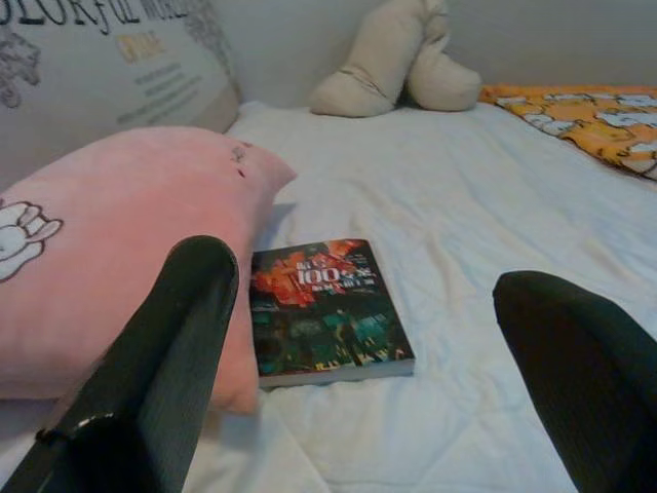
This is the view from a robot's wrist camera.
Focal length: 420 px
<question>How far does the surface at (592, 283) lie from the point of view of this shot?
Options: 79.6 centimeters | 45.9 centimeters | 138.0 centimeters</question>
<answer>45.9 centimeters</answer>
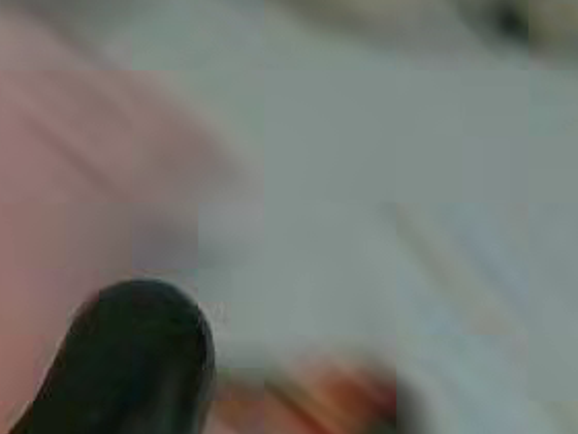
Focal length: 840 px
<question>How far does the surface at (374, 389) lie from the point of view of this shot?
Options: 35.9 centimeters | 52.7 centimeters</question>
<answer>35.9 centimeters</answer>
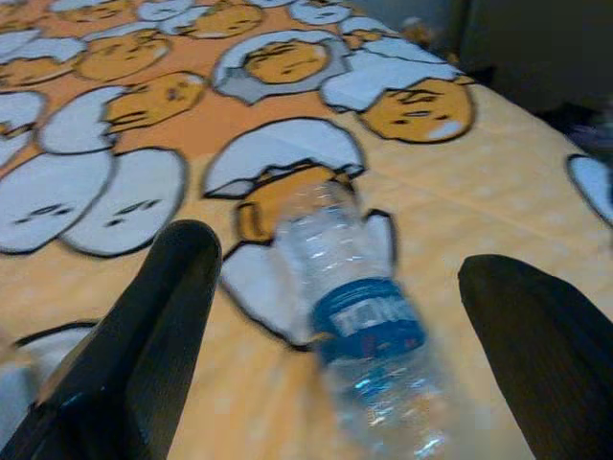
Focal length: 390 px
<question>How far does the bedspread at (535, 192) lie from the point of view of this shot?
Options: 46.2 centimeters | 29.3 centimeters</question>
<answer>29.3 centimeters</answer>
